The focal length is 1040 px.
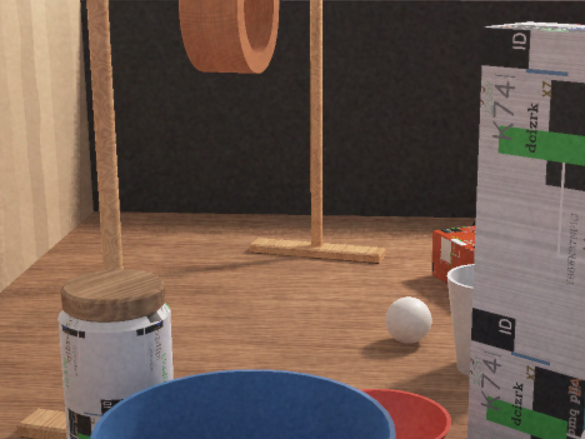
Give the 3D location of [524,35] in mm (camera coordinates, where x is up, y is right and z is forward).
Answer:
(113, 143, 637)

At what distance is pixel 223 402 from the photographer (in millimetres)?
666

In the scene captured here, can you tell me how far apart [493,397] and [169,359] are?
221mm

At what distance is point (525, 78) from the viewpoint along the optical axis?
642mm

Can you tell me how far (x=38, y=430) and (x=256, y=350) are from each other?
234 mm

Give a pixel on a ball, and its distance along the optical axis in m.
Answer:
[408, 320], 0.937 m

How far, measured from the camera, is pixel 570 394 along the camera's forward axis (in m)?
0.663

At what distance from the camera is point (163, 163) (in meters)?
1.423

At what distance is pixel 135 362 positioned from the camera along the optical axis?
0.653 metres

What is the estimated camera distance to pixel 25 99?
118.4 centimetres

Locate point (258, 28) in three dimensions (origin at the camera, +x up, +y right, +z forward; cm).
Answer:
(16.3, -2.9, 88.8)

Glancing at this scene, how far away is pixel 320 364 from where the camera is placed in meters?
0.915

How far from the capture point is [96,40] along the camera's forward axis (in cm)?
69.3
